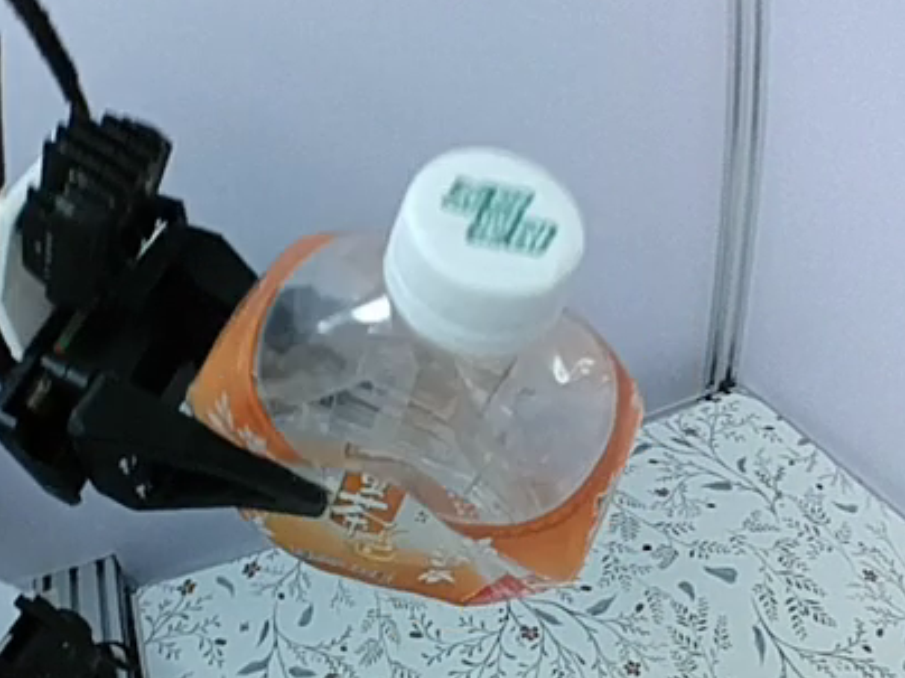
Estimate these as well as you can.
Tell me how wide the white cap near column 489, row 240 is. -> 27mm.
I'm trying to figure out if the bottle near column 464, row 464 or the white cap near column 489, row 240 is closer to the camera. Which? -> The white cap.
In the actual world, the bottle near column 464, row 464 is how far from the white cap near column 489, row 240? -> 55mm.
